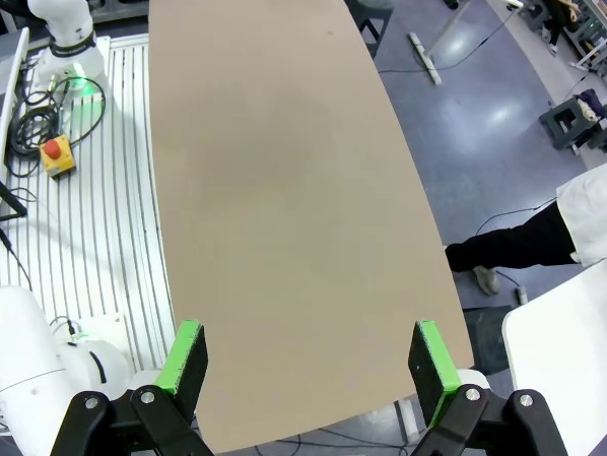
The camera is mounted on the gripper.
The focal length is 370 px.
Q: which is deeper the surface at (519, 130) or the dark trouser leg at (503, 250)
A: the surface at (519, 130)
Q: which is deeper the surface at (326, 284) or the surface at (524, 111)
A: the surface at (524, 111)
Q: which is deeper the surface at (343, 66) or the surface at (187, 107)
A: the surface at (343, 66)
